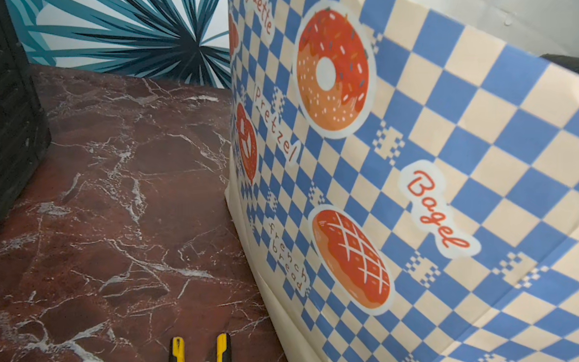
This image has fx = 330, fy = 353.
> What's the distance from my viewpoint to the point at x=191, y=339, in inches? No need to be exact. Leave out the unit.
11
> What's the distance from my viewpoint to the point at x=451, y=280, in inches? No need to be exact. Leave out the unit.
5
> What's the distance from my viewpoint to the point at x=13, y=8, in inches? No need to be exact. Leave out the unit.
21
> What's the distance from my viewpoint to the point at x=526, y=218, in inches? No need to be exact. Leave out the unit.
4
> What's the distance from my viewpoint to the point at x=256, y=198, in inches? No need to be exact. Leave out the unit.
9
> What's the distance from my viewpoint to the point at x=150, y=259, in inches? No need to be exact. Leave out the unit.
13
